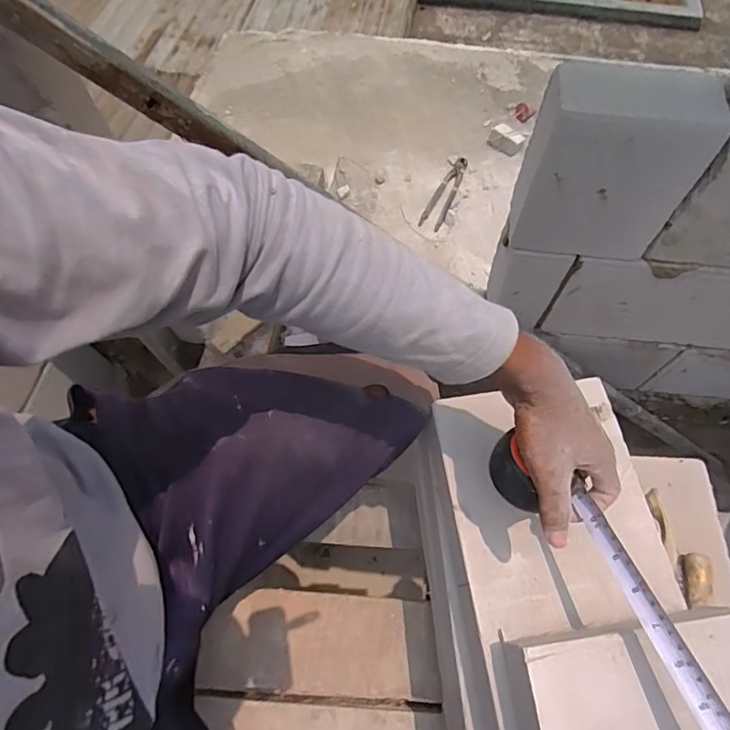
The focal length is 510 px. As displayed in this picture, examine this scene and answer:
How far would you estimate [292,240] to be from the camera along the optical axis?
1.015ft

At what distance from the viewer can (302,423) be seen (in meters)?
0.515

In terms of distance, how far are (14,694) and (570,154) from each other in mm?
536

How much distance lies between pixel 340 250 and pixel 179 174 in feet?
0.326

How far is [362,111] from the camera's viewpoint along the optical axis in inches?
50.80

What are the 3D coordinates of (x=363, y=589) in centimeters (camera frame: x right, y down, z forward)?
(-0.1, 32.6, 77.6)

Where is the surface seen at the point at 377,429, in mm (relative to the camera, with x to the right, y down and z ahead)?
(13, 65, 537)

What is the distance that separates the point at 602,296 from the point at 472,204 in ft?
1.863

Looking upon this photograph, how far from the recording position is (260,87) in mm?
1294

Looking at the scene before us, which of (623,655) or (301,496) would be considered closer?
(623,655)

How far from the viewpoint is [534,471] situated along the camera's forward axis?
38.4 centimetres

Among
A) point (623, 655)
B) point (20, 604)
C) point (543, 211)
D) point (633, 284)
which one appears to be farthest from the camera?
point (633, 284)

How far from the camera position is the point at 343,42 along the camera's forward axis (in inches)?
52.22

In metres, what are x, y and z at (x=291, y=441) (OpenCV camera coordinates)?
(-0.071, 0.074, 0.518)

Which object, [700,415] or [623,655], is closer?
[623,655]

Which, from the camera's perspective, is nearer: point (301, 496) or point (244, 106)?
point (301, 496)

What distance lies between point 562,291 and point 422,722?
592 millimetres

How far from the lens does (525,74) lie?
1.302m

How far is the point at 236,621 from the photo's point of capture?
0.749 metres

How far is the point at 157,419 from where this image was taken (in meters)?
0.515

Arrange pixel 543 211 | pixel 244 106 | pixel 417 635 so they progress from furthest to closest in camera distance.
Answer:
pixel 244 106 > pixel 417 635 > pixel 543 211

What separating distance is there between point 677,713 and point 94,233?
49.6 centimetres

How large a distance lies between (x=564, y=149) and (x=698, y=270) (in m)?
0.264
